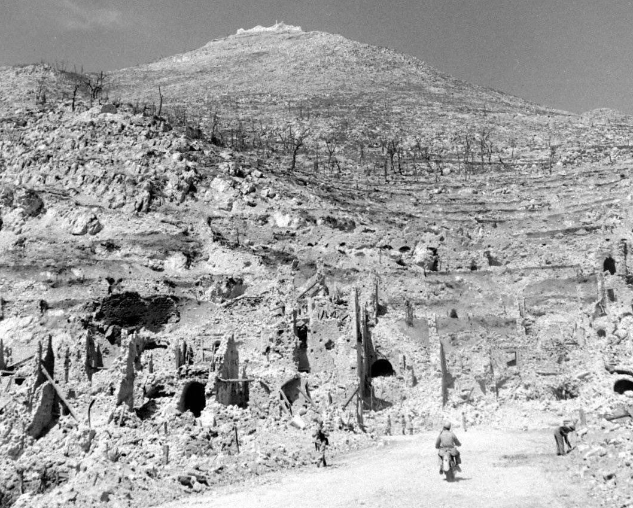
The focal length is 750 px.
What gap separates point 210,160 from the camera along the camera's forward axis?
7216cm

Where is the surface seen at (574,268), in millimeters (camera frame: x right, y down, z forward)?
(18143, 1055, 53103)

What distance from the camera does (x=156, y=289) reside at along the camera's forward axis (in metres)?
50.7

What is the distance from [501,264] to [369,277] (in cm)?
1310

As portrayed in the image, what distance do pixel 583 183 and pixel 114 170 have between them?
4498 centimetres

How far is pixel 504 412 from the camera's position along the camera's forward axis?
33468 millimetres

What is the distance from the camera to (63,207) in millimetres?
62579

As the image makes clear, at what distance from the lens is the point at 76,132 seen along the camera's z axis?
2941 inches

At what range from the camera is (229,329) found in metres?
34.4

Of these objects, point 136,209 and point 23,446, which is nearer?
point 23,446

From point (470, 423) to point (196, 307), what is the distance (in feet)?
75.4

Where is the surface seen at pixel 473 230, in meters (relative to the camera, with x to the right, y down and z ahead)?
(13.99, -2.08, 67.12)

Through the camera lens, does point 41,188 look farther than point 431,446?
Yes

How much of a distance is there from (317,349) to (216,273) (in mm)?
21711

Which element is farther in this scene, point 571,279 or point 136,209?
point 136,209

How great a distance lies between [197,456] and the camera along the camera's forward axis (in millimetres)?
24019

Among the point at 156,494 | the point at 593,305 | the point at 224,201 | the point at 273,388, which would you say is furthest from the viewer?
the point at 224,201

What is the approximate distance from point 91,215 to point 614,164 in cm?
5377

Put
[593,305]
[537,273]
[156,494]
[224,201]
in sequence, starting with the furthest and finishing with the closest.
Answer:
[224,201] → [537,273] → [593,305] → [156,494]

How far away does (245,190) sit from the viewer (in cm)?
6711

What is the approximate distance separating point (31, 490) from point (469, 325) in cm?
2630

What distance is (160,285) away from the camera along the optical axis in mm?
51098

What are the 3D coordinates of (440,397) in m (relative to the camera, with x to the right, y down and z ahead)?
(5.70, 6.57, 34.54)
